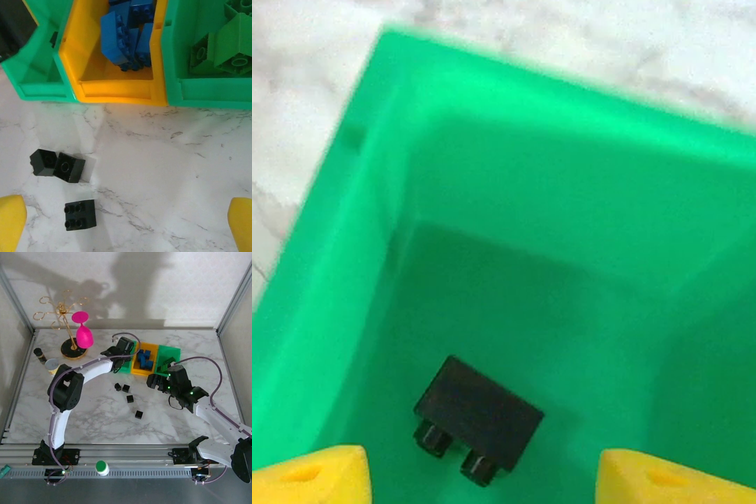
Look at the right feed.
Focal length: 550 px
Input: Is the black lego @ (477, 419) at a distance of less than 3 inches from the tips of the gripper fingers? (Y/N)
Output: Y.
